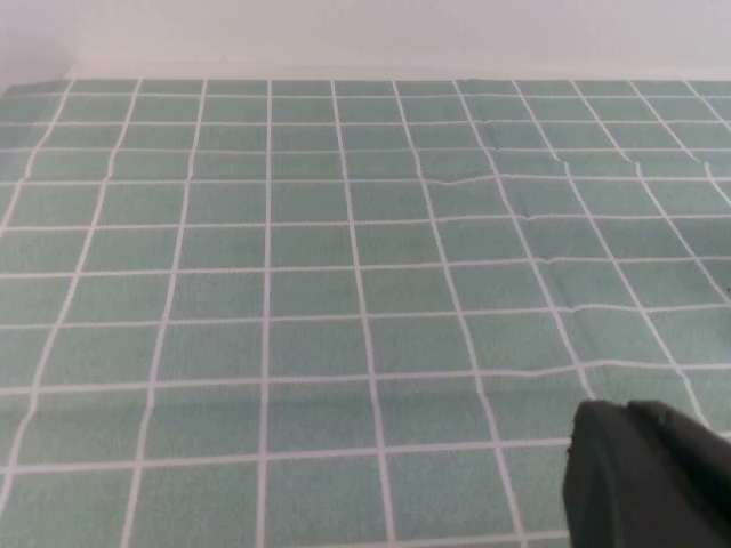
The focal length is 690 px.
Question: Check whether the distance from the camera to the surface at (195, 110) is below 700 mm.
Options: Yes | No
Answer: Yes

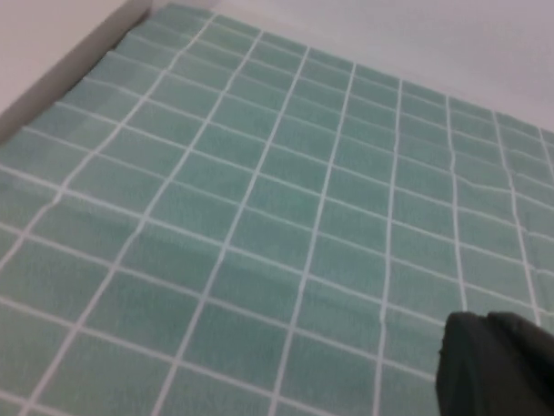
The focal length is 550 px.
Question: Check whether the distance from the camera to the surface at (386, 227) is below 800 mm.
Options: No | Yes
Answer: Yes

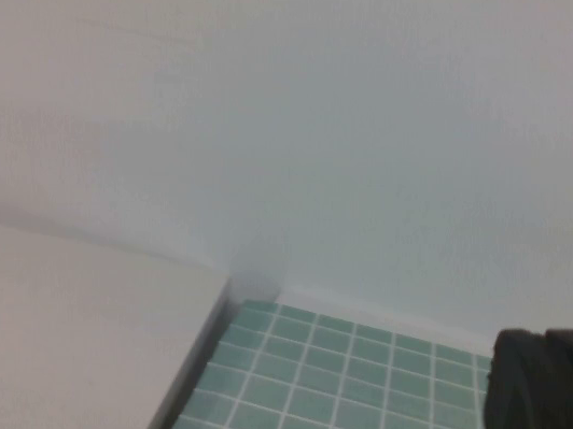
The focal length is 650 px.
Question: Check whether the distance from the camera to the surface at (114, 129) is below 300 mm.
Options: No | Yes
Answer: No

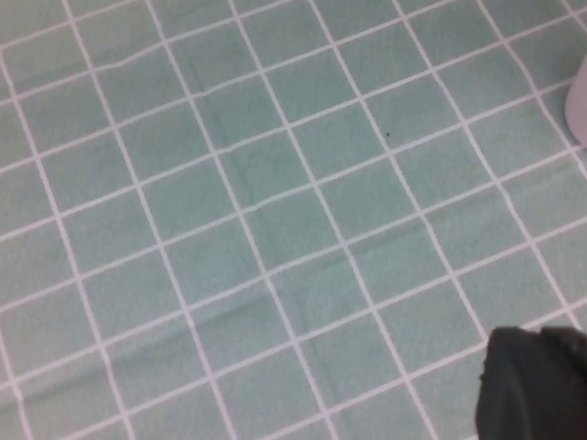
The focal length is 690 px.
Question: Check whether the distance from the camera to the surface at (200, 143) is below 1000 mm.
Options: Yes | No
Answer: Yes

